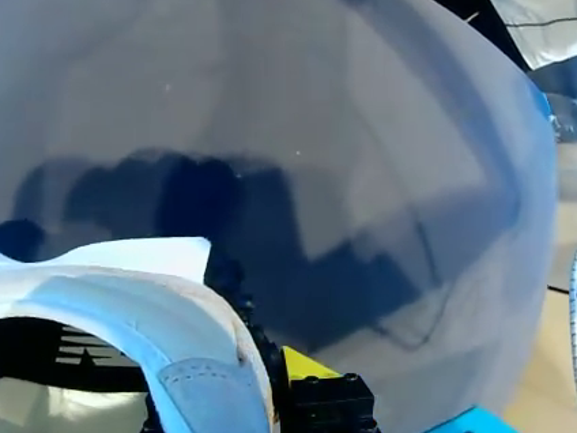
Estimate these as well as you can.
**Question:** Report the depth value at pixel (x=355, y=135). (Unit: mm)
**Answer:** Around 248 millimeters.

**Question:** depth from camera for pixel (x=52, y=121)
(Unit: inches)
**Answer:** Around 6 inches.

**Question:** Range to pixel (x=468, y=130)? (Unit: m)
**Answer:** Around 0.31 meters.

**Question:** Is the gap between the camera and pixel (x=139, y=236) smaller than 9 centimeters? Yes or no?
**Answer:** No.

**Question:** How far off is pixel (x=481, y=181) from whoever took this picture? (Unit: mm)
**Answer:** Around 315 millimeters.

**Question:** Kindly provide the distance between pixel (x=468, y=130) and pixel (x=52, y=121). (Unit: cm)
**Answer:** Around 44 centimeters.

